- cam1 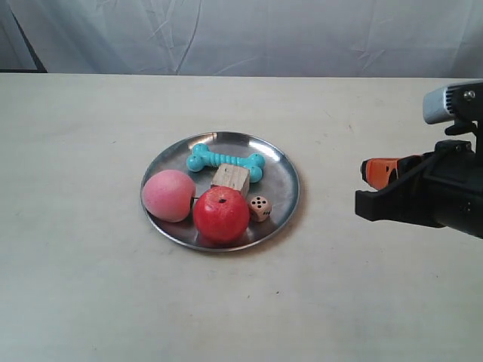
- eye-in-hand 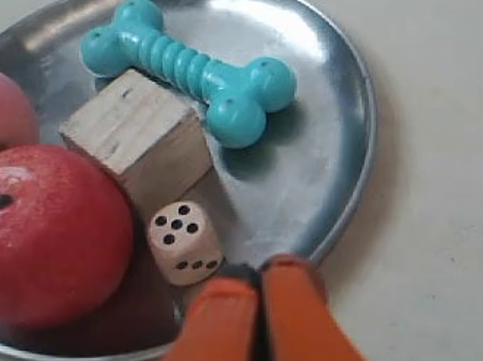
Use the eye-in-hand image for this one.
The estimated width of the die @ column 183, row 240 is 0.029 meters.
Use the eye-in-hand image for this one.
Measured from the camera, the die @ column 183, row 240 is 0.324 meters away.
